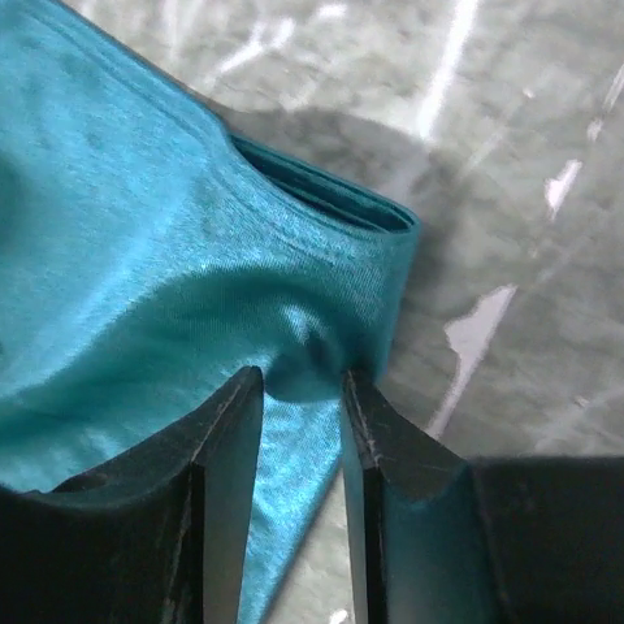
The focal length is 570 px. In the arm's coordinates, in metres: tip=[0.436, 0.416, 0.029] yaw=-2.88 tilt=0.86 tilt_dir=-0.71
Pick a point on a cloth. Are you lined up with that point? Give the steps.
Cloth: at (137, 256)
Going straight down, the gripper lands at: (320, 372)
Error right in the picture ≈ -0.069 m
Error up in the picture ≈ 0.029 m
Picture right, in the arm's axes = (cos(yaw), sin(yaw)) = (cos(-2.88), sin(-2.88)) = (-0.966, -0.259)
Picture up, in the arm's axes = (-sin(yaw), cos(yaw)) = (0.259, -0.966)
Move = error right * picture right + error up * picture up = -0.069 * (-0.966, -0.259) + 0.029 * (0.259, -0.966) = (0.074, -0.010) m
Goal = tip + move = (0.436, 0.416) + (0.074, -0.010) = (0.510, 0.406) m
Distance to move = sqrt(0.074^2 + (-0.010)^2) = 0.075 m
Lined up (within 0.02 m)? 0.075 >= 0.02, so no
